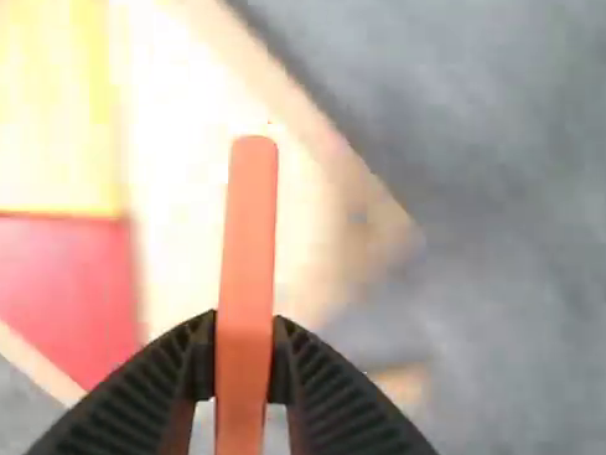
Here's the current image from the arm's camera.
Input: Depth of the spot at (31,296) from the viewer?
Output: 6.3 in
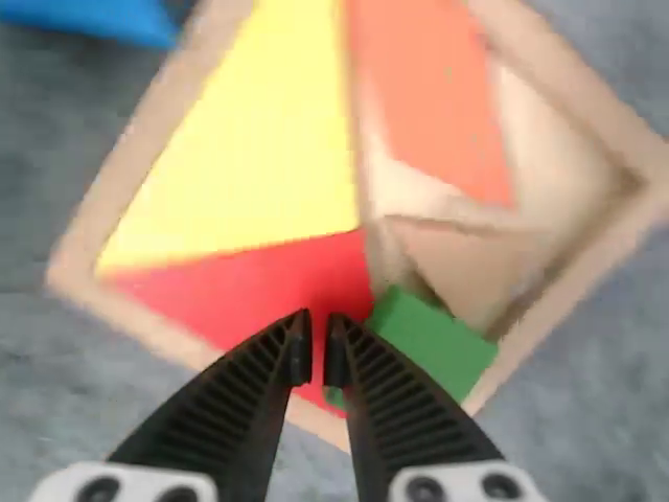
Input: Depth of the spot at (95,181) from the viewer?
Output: 4.8 in
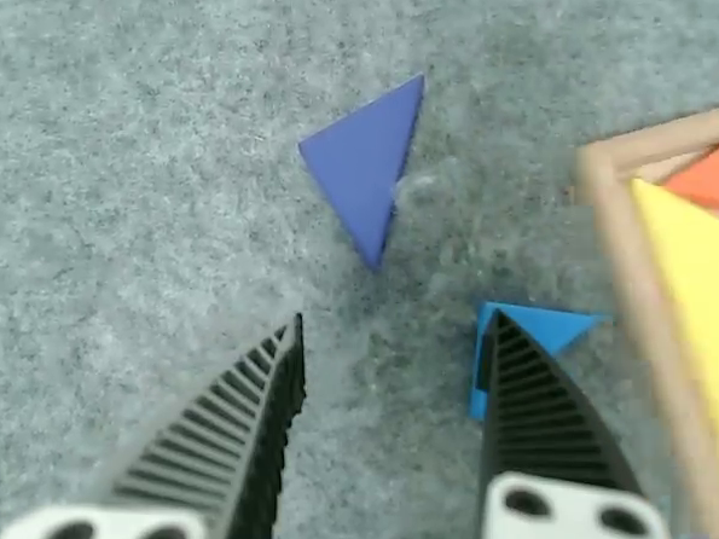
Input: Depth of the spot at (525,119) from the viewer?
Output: 7.2 in
